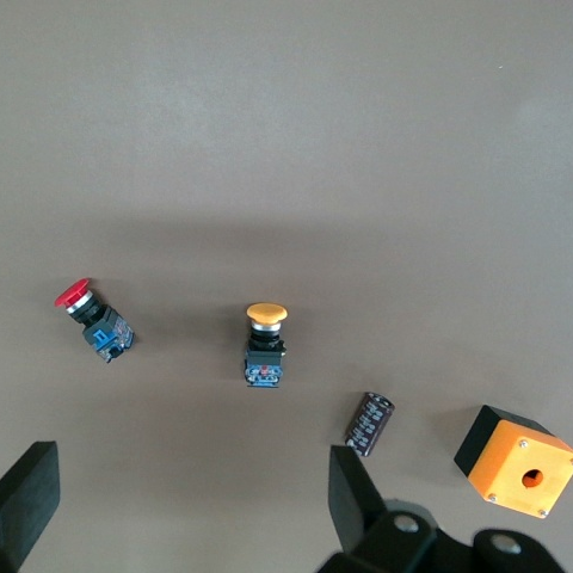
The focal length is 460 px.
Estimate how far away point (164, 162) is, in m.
0.429
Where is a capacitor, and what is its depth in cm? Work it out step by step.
Position in the image: (368, 421)
Endpoints: (352, 416), (382, 431)
Size in the image = sqrt((382 - 352)^2 + (431 - 416)^2) = 34 px
True size ≈ 3.4 cm
Distance = focal length * true size / size in the image = 460 * 3.4 / 34 = 46.0 cm
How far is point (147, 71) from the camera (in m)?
0.408
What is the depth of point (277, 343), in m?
0.461
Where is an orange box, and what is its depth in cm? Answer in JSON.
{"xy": [515, 461], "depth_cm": 44.9}
